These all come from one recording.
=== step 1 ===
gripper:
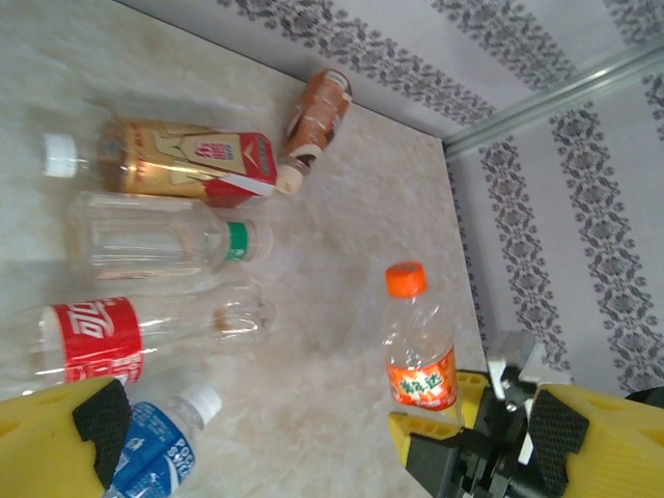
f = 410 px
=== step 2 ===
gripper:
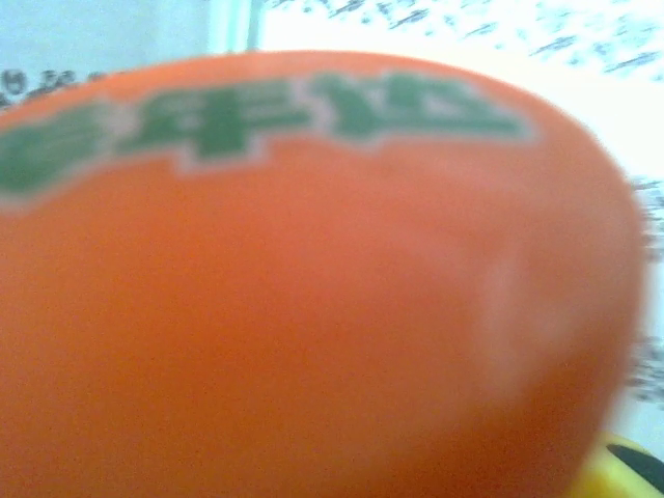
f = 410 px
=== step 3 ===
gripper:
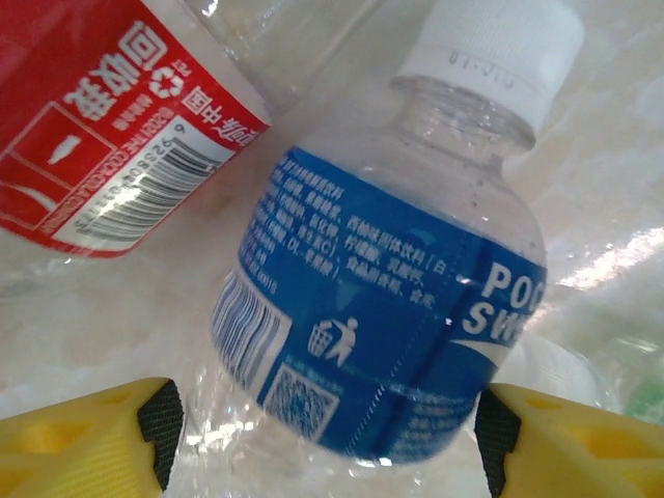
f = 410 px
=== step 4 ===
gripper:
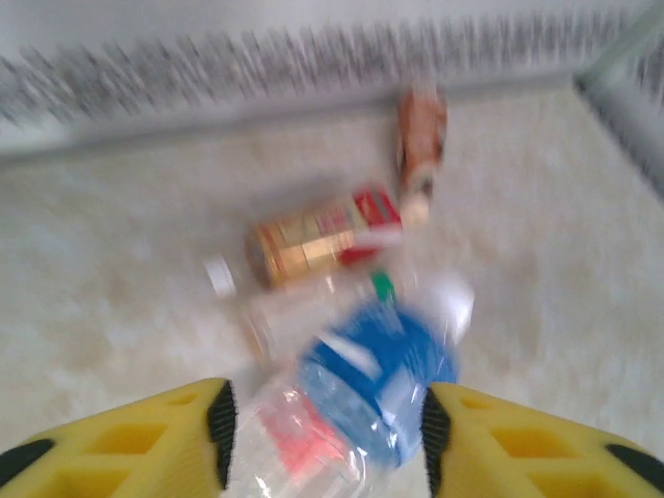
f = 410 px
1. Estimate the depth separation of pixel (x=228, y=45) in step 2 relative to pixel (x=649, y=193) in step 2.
6.5 centimeters more distance.
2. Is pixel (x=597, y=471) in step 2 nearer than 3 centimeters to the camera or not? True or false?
false
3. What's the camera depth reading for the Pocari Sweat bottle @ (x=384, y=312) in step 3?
6.6 centimeters or so.
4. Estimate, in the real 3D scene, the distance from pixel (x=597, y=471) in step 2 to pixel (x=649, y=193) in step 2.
About 37.0 centimeters.
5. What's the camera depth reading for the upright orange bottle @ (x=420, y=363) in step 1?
It's roughly 30.4 centimeters from the lens.
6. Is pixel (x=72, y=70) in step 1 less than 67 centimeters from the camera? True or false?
true
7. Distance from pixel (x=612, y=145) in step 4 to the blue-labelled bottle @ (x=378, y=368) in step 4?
~65.6 centimeters
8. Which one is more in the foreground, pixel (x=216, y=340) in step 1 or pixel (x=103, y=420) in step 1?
Closer: pixel (x=103, y=420) in step 1
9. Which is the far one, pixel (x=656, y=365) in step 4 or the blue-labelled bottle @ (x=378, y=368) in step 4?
My answer is pixel (x=656, y=365) in step 4.
